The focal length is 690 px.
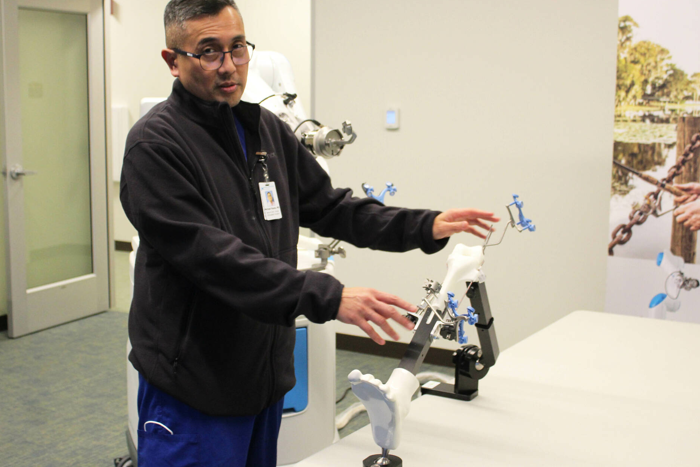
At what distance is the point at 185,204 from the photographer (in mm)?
1276

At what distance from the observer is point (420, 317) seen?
1.29 metres

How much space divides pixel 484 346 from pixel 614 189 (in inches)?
67.3

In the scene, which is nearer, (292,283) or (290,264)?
(292,283)

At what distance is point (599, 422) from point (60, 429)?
2.38 m

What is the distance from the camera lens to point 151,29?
6565 millimetres

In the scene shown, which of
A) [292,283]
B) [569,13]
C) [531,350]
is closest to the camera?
[292,283]

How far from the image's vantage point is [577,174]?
3.40m

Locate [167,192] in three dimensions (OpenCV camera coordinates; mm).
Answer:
(-339, -76, 1275)

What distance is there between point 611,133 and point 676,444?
2.31 metres

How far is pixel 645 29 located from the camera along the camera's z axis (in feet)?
9.21

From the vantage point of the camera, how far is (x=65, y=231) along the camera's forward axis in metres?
4.70

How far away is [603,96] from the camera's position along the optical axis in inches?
130

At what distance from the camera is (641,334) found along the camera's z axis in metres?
2.02

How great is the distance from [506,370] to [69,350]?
3085 millimetres

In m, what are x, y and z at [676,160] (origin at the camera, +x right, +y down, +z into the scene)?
(1.34, -0.30, 2.81)

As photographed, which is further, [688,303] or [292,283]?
[688,303]

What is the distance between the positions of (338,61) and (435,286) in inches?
111

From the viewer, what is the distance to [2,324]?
14.4 feet

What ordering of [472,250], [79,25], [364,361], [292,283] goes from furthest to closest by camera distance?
1. [79,25]
2. [364,361]
3. [472,250]
4. [292,283]

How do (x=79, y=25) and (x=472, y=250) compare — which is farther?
(x=79, y=25)

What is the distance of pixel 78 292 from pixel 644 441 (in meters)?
4.13

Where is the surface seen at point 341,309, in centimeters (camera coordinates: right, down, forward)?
(-1, 13, 115)
